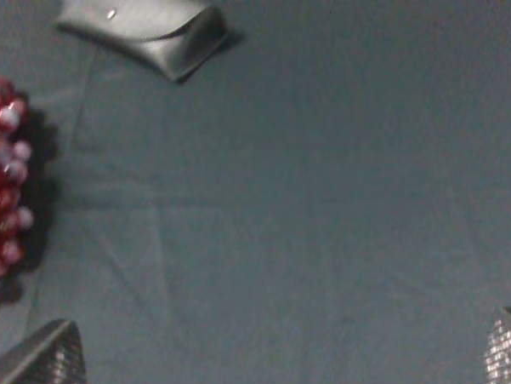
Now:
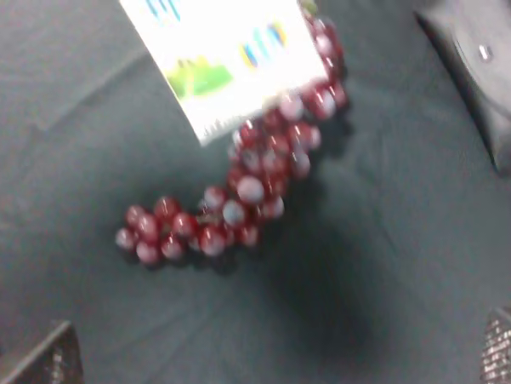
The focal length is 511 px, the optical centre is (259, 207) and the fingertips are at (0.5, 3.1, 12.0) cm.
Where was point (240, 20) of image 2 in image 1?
out of view
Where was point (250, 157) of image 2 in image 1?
out of view
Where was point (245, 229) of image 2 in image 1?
[0, 249]
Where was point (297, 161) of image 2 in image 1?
[8, 169]
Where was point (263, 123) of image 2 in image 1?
out of view
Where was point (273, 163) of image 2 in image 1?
out of view
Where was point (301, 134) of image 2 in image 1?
out of view
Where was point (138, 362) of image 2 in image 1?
out of view
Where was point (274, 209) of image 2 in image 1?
[18, 220]
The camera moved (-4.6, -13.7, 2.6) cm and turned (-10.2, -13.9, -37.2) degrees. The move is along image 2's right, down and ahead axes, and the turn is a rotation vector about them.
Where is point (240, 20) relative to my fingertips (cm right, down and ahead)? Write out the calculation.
In image 1: out of view, so can't triangulate
Depth by eye ~ 22.1 cm
Right of the camera = (x - centre x) * depth / focal length = (240 - 259) * 22.1 / 511 = -0.8 cm
Down from the camera = (y - centre y) * depth / focal length = (20 - 207) * 22.1 / 511 = -8.1 cm
From the fingertips = (right, down, depth) - fingertips = (-0.8, -8.1, 22.1) - (0.5, 3.1, 12.0) = (-1.3, -11.2, 10.1) cm
Between the fingers? no
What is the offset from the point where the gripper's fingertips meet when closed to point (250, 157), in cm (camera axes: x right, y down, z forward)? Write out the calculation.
In image 1: out of view, so can't triangulate
Depth by eye ~ 35.5 cm
Right of the camera = (x - centre x) * depth / focal length = (250 - 259) * 35.5 / 511 = -0.6 cm
Down from the camera = (y - centre y) * depth / focal length = (157 - 207) * 35.5 / 511 = -3.5 cm
From the fingertips = (right, down, depth) - fingertips = (-0.6, -3.5, 35.5) - (0.5, 3.1, 12.0) = (-1.1, -6.6, 23.5) cm
Between the fingers? no
